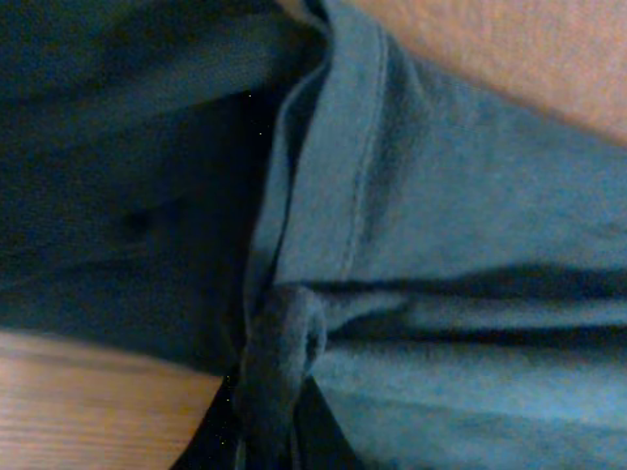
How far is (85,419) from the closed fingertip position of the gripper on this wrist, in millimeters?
52

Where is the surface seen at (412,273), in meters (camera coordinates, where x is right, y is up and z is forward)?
(0.031, -0.012, 0.137)

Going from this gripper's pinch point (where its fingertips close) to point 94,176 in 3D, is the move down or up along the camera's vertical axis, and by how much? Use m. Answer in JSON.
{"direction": "up", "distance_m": 0.046}

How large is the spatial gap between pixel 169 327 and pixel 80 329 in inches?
0.83

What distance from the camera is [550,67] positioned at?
6.04 inches

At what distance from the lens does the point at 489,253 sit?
0.154 meters

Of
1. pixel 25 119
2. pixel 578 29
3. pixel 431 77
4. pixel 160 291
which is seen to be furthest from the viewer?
pixel 578 29

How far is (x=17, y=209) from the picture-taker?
0.248 ft

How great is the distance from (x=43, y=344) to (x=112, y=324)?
0.018 m

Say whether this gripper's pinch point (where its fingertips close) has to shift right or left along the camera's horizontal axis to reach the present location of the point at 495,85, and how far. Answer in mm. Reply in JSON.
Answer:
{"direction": "right", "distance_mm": 70}

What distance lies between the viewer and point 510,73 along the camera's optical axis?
0.481ft

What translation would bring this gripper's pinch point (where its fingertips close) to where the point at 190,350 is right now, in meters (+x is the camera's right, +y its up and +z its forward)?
(-0.022, 0.003, 0.015)

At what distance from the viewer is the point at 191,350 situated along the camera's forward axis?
109 mm

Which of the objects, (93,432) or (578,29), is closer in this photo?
(93,432)

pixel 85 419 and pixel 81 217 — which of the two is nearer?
pixel 81 217

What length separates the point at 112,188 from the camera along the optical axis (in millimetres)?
83

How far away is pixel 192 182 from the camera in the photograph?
0.093m

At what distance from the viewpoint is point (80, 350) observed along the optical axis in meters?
0.102

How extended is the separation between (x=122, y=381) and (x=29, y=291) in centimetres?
3.5

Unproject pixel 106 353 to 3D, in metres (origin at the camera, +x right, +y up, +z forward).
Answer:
(-0.054, -0.031, 0.105)

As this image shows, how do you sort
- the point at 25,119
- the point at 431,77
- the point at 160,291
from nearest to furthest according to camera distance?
1. the point at 25,119
2. the point at 160,291
3. the point at 431,77

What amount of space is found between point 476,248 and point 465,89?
0.052m

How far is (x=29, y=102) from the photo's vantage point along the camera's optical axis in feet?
0.236

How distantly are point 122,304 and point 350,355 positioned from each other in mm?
63

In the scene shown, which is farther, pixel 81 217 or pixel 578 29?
pixel 578 29

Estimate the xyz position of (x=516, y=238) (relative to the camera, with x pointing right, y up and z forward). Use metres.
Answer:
(0.072, -0.001, 0.160)
